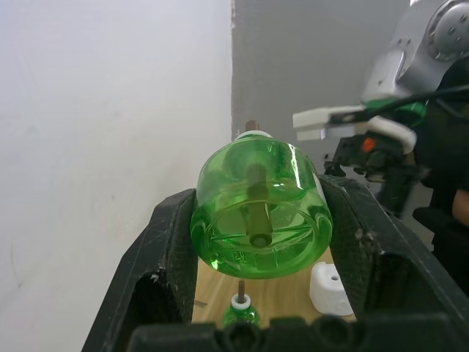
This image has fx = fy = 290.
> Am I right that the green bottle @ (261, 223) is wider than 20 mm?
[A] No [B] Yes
[B]
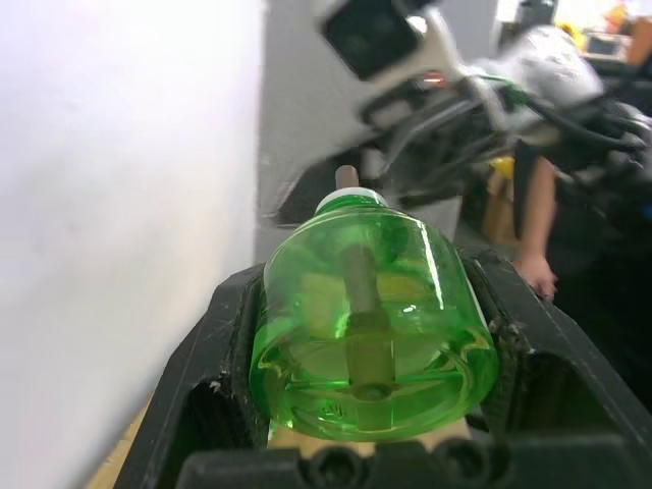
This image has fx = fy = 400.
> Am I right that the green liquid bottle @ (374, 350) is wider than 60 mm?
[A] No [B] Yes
[A]
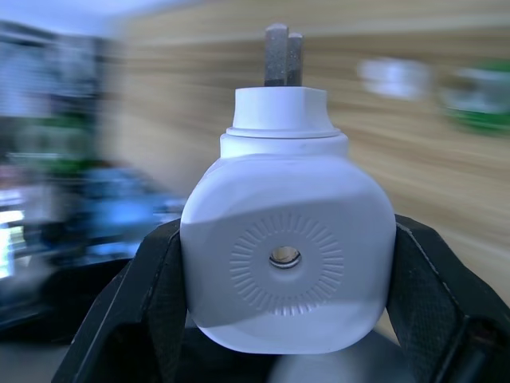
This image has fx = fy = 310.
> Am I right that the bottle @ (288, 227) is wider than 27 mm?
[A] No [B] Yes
[B]
